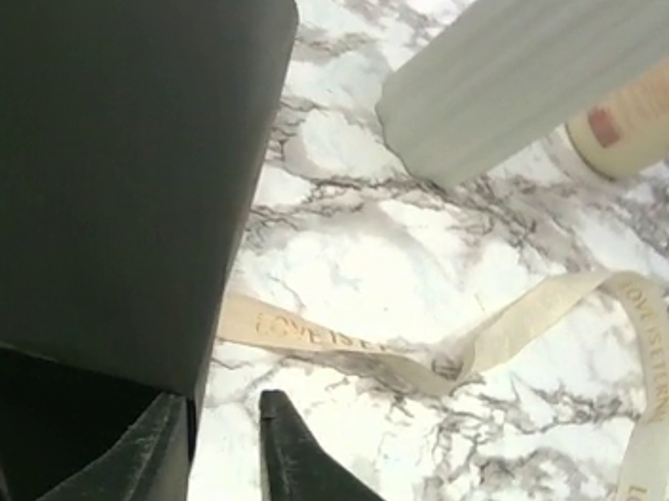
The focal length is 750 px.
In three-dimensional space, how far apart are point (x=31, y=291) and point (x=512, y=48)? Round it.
roughly 29 centimetres

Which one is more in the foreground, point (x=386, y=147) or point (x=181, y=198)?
point (x=181, y=198)

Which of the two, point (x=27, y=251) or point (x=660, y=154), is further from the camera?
point (x=660, y=154)

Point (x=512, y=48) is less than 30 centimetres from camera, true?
no

